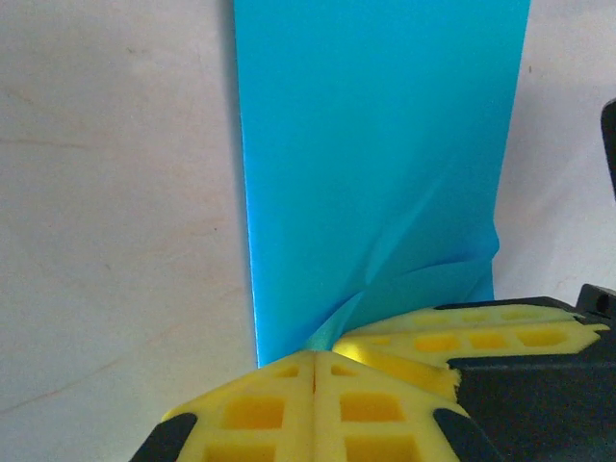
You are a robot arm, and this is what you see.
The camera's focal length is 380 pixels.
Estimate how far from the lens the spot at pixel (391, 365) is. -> 8.9 cm
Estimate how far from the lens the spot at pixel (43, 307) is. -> 6.3 cm
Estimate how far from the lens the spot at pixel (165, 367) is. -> 8.0 cm
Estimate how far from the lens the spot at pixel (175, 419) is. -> 6.1 cm
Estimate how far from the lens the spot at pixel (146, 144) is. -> 6.5 cm
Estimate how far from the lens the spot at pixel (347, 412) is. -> 7.1 cm
